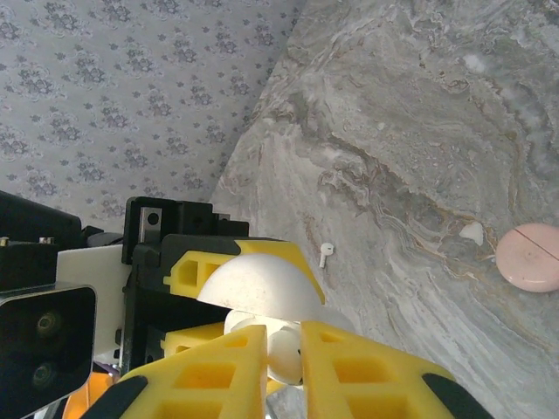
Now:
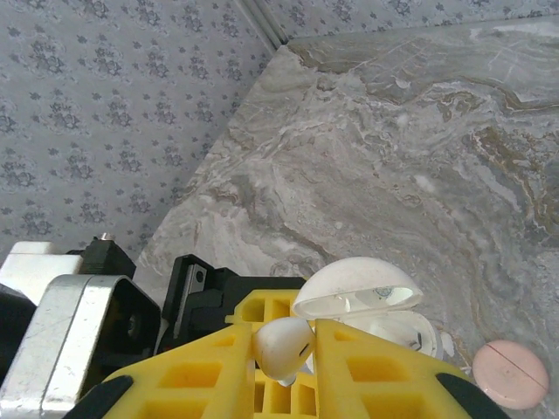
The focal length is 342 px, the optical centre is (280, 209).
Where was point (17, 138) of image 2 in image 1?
[107, 86]
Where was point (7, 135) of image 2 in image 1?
[100, 85]
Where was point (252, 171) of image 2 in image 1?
[306, 86]
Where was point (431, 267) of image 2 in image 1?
[469, 156]
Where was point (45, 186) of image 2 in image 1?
[136, 125]
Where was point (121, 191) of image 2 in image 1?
[198, 124]
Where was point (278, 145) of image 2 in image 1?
[329, 54]
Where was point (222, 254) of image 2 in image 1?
[280, 170]
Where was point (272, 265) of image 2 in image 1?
[319, 174]
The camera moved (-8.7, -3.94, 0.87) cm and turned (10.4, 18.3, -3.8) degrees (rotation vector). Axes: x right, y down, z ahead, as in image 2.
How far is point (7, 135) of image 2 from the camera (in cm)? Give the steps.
In image 1: (100, 85)
Lens distortion: small
Corrected for the turn = (100, 85) rotated by (-10.4, -18.3, 3.8) degrees = (-47, 112)
Shift in x = -47 - 7 = -54 px
Pixels from centre = -47 - 280 = -327 px
Depth = (focal length × move right - pixels from centre × move ahead) / shift = (342 × (-8.7) - (-327) × 0.87) / (-54) = (-2975.4 - (-284.49)) / (-54) = -2690.91 / (-54) = 49.8 cm
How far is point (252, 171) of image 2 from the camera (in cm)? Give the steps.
In image 1: (306, 86)
Lens distortion: small
Corrected for the turn = (306, 86) rotated by (-10.4, -18.3, 3.8) degrees = (202, 149)
Shift in x = 202 - 252 = -50 px
Pixels from centre = 202 - 280 = -78 px
Depth = (focal length × move right - pixels from centre × move ahead) / shift = (342 × (-8.7) - (-78) × 0.87) / (-50) = (-2975.4 - (-67.86)) / (-50) = -2907.54 / (-50) = 58.2 cm
